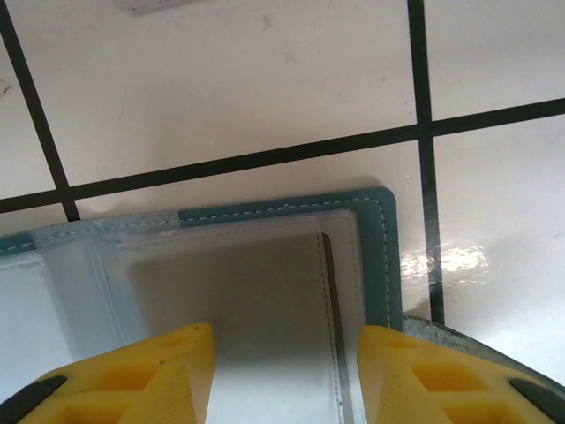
How much deeper does the surface at (478, 143) sit in the image than the surface at (524, 387)? Tell me briefly.
=> By about 2.9 centimetres.
How much deeper does the surface at (314, 321) sit in the image than the surface at (198, 359)? Tell me briefly.
=> By about 2.0 centimetres.
Find the distance between the surface at (410, 236) and the camera. Tell me briefly.
=> Depth: 9.8 centimetres.
the depth at the surface at (158, 267)? Tell me briefly.
=> 9.7 centimetres or so.
Find the depth of the surface at (298, 185). Tell me briefly.
=> I'd estimate 9.5 centimetres.
Find the real distance, not the image one, between the surface at (298, 185) and the surface at (158, 267). Tell me briefly.
=> They're about 4.5 centimetres apart.
Please estimate how far the surface at (314, 321) lies from the surface at (478, 143). Tell me briefly.
=> Approximately 6.5 centimetres.
Can you measure the surface at (198, 359) to the surface at (524, 387)? Tell me briefly.
=> Best guess: 6.4 centimetres.
